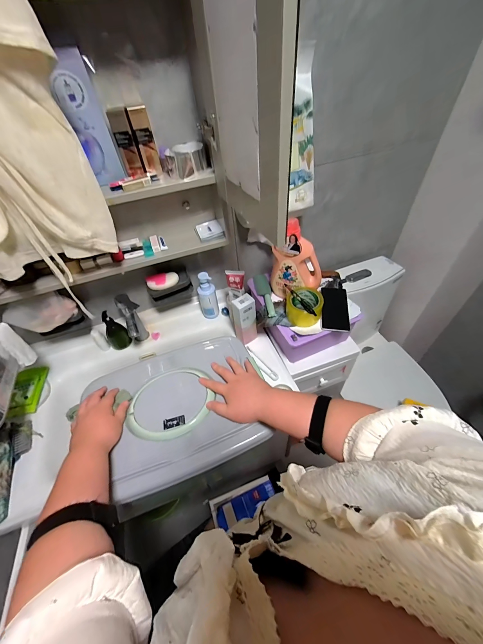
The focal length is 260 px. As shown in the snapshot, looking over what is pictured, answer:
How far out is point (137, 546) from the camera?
1.026 metres

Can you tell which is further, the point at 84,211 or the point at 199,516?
the point at 199,516

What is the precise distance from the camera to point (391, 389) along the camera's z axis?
4.038ft

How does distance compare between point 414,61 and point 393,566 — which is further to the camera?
point 414,61

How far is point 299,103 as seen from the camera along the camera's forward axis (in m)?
0.597

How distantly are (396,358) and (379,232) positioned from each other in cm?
57.7

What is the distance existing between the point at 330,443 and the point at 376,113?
932 mm

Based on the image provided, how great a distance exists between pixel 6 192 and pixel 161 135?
1.123 feet

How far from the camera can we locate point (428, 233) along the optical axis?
3.831ft

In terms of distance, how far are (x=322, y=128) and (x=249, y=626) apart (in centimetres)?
94.1

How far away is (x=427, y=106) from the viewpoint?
78.4cm

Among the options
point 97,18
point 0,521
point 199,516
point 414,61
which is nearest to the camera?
point 97,18

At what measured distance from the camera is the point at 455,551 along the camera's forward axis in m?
0.165

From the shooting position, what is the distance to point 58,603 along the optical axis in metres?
0.213

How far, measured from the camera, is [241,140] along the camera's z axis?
0.415 m

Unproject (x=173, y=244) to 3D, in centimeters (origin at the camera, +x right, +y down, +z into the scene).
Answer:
(-18.6, -21.3, 71.2)

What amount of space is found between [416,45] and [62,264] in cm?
101.7

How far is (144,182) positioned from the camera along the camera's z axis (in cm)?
56.2

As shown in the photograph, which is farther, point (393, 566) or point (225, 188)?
point (225, 188)

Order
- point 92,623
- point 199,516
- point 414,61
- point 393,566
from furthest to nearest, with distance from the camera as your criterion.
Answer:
point 199,516, point 414,61, point 92,623, point 393,566

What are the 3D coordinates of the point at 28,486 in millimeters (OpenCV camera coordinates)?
(-514, 397, 623)

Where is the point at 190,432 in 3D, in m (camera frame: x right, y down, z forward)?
(-0.091, 0.198, 0.464)

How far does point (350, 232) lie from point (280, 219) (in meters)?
0.725
